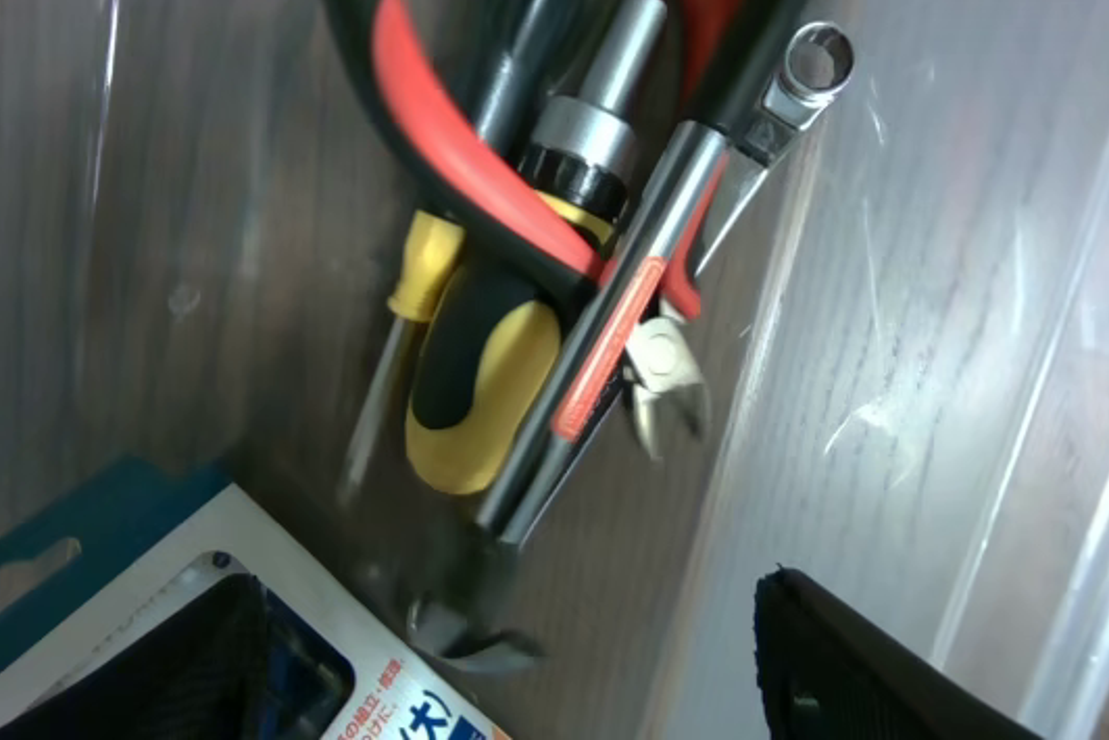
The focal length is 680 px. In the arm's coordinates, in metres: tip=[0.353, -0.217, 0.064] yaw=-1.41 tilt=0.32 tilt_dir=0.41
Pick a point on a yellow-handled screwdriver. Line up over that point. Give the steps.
Yellow-handled screwdriver: at (472, 397)
Where the gripper would land: (559, 458)
Error right in the image ≈ -0.016 m
Error up in the image ≈ 0.021 m
Image right, in the arm's axes = (cos(yaw), sin(yaw)) = (cos(-1.41), sin(-1.41)) = (0.160, -0.987)
Image up, in the arm's axes = (-sin(yaw), cos(yaw)) = (0.987, 0.160)
Move = error right × image right + error up × image up = -0.016 × (0.160, -0.987) + 0.021 × (0.987, 0.160) = (0.018, 0.019) m
Goal = tip + move = (0.353, -0.217) + (0.018, 0.019) = (0.371, -0.198) m
Length of the move = √(0.018² + 0.019²) = 0.026 m
Already lined up (within 0.02 m)? 0.026 ≥ 0.02, so no
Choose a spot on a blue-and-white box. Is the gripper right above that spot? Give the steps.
Blue-and-white box: at (96, 603)
Where the gripper would land: (559, 458)
Error right in the image ≈ -0.088 m
Error up in the image ≈ -0.020 m
Image right, in the arm's axes = (cos(yaw), sin(yaw)) = (cos(-1.41), sin(-1.41)) = (0.160, -0.987)
Image up, in the arm's axes = (-sin(yaw), cos(yaw)) = (0.987, 0.160)
Move = error right × image right + error up × image up = -0.088 × (0.160, -0.987) + (-0.020) × (0.987, 0.160) = (-0.034, 0.084) m
Goal = tip + move = (0.353, -0.217) + (-0.034, 0.084) = (0.319, -0.133) m
Length of the move = √((-0.034)² + 0.084²) = 0.091 m
Lined up (within 0.02 m)? 0.091 ≥ 0.02, so no
